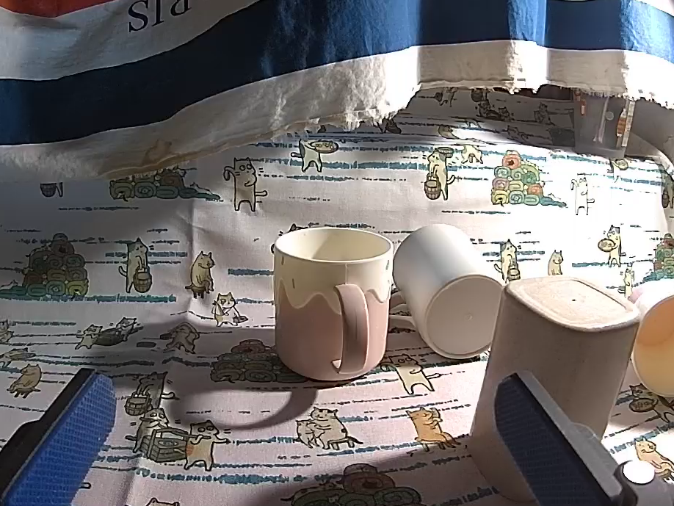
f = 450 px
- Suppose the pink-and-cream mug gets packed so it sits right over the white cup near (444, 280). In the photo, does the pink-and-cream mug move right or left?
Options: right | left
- right
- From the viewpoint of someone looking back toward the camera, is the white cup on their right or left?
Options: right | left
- left
